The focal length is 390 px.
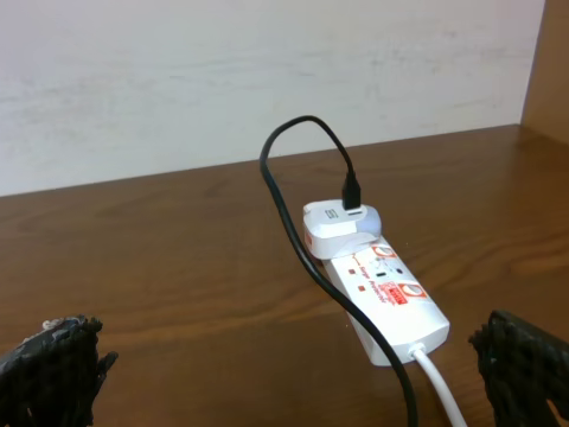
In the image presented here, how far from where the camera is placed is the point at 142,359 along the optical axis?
0.30 meters

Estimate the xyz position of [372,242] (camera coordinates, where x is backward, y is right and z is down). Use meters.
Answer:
(-0.364, 0.083, 0.027)

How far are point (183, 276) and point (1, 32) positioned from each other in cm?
39.5

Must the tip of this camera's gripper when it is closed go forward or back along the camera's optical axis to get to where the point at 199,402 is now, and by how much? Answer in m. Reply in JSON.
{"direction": "forward", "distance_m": 0.169}

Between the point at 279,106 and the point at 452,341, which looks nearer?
the point at 452,341

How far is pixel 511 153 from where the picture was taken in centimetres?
56.0

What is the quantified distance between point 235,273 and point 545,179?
16.00 inches

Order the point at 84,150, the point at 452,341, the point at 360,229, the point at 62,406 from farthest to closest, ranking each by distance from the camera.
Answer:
the point at 84,150 > the point at 360,229 > the point at 452,341 > the point at 62,406

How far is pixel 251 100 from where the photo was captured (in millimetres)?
575

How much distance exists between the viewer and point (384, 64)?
58.7 centimetres

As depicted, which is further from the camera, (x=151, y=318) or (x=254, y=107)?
(x=254, y=107)

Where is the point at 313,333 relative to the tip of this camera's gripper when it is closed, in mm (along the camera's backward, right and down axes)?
(-212, 25, 61)

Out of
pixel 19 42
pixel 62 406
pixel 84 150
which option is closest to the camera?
pixel 62 406

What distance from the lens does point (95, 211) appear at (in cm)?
51.4

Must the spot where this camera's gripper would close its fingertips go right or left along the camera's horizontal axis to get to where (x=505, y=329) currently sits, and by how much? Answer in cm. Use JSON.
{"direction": "right", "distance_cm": 5.2}

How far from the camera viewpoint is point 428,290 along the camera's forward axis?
340 mm

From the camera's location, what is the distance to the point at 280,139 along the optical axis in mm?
616

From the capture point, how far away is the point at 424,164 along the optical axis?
55.4cm

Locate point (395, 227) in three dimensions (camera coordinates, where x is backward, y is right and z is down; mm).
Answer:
(-425, 122, 15)

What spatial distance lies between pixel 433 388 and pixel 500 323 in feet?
0.65

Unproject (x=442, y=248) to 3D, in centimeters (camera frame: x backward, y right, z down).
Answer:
(-38.9, 15.9, 3.5)

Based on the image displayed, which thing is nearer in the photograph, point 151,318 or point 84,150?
point 151,318

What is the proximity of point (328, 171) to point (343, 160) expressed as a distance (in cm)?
4.0

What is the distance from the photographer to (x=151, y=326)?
327 mm

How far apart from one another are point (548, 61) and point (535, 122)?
9.7cm

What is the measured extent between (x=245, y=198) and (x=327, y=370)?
0.28m

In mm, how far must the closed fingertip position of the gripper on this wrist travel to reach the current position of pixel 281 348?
214
